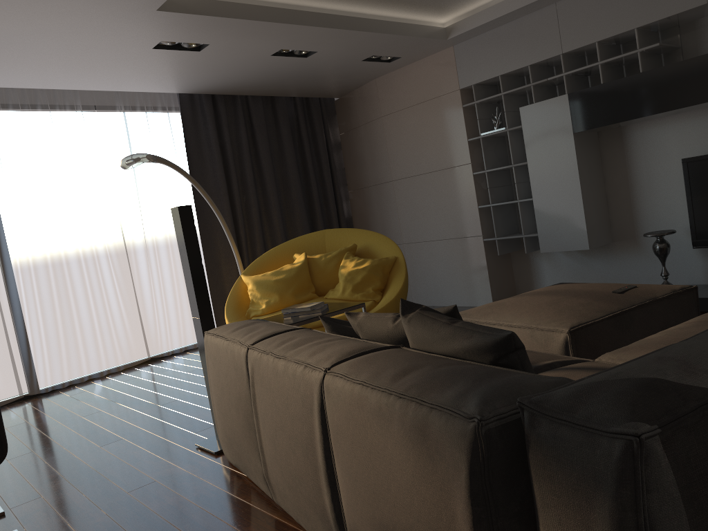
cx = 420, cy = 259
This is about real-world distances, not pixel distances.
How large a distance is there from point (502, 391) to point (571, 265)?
4.58 meters

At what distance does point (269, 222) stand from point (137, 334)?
1.76 metres

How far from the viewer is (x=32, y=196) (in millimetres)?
5217

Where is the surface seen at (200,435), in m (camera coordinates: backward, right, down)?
(-3.44, -1.25, 0.99)

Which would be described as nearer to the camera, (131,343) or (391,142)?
(131,343)

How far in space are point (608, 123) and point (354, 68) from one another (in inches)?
101

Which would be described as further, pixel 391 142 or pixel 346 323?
pixel 391 142

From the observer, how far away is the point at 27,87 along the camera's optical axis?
482cm

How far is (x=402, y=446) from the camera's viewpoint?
135 cm

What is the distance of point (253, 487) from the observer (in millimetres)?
2608

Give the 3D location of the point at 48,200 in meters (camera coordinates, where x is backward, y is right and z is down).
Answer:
(-5.33, -3.27, -0.52)

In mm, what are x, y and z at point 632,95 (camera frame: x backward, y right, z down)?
(-4535, 1583, -1226)

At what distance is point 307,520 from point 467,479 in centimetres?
105

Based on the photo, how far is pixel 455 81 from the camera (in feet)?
18.8

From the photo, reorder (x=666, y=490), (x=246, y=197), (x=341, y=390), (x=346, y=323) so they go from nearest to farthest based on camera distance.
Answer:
(x=666, y=490) < (x=341, y=390) < (x=346, y=323) < (x=246, y=197)

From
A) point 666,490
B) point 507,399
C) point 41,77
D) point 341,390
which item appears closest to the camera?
point 666,490

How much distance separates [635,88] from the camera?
4.51 meters

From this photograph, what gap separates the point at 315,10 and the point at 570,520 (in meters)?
4.43

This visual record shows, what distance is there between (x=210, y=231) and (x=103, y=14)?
9.09ft

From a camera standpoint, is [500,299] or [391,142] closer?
[500,299]

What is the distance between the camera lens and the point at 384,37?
199 inches

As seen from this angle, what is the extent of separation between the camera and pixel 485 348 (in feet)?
4.98

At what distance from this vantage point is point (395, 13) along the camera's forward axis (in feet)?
16.7
